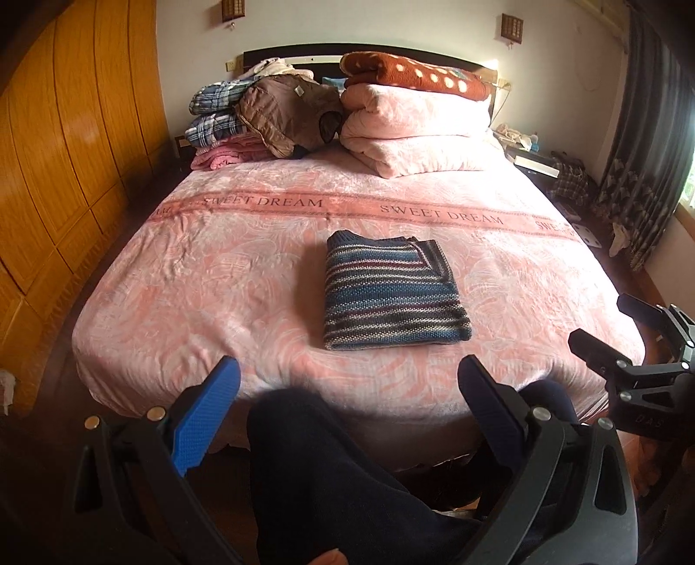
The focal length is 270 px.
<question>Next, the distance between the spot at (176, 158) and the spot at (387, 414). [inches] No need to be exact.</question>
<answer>104</answer>
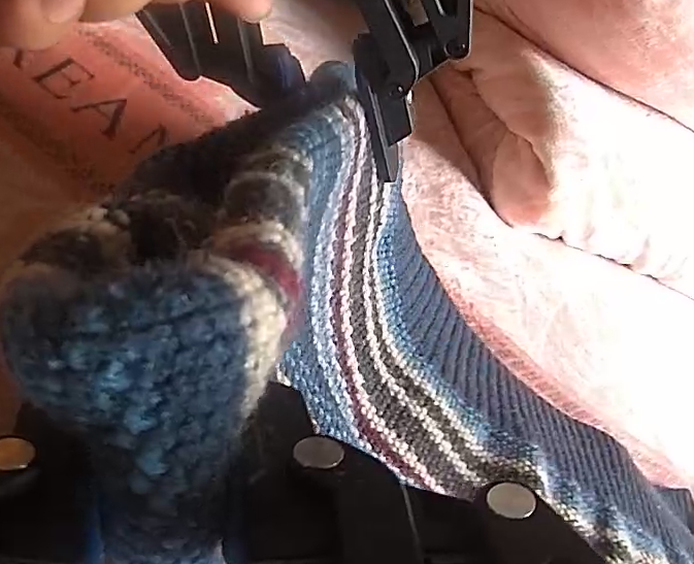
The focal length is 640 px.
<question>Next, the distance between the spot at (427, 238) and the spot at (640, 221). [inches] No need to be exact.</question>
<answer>10</answer>
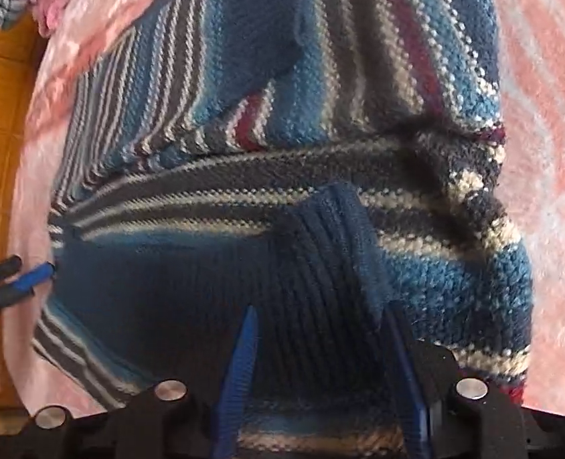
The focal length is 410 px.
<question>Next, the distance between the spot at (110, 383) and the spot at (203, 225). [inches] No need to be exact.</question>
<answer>7</answer>
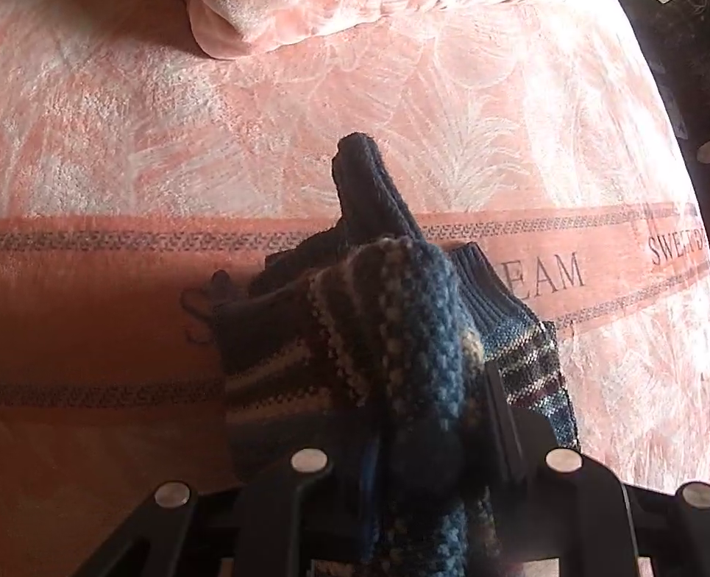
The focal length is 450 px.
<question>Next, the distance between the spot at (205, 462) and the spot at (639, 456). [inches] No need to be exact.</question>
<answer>20</answer>
